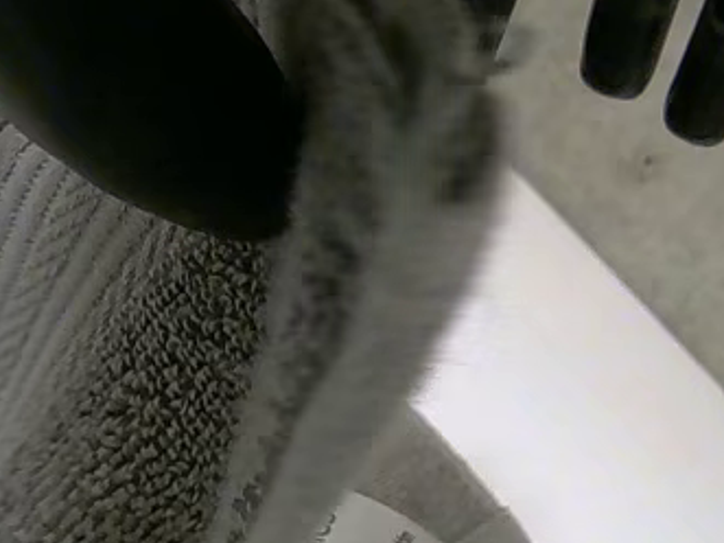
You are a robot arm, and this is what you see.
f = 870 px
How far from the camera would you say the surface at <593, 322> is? 60.0 centimeters
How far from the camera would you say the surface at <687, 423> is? 56.9 centimeters
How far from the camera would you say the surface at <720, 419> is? 59.5 centimeters
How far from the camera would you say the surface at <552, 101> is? 69.3 centimeters
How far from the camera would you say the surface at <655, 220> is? 65.2 centimeters
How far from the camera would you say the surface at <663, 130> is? 64.3 centimeters
